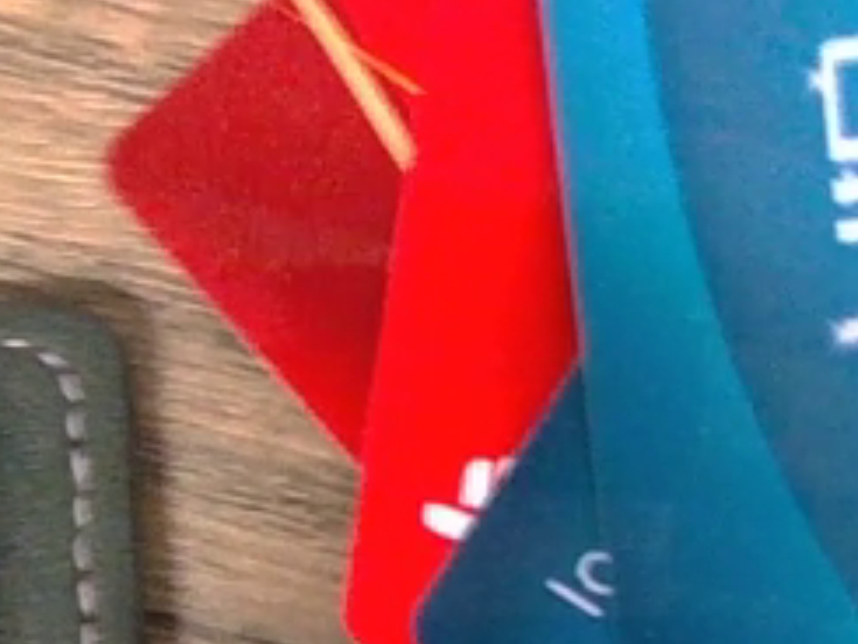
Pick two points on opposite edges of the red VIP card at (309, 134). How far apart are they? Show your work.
Actual span: about 1.8 cm
Opposite edges: (157, 106), (412, 153)
Span in the image = sqrt((412 - 157)^2 + (153 - 106)^2) = 259 px
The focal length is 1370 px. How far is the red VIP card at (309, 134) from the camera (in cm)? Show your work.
Depth = focal length * actual span / span in the image = 1370 * 1.8 / 259 = 9.5 cm
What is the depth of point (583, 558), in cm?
9.7
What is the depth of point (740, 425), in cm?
9.5
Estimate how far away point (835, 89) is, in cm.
9.3
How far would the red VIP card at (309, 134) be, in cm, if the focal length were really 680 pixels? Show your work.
Depth = focal length * actual span / span in the image = 680 * 1.8 / 259 = 4.7 cm
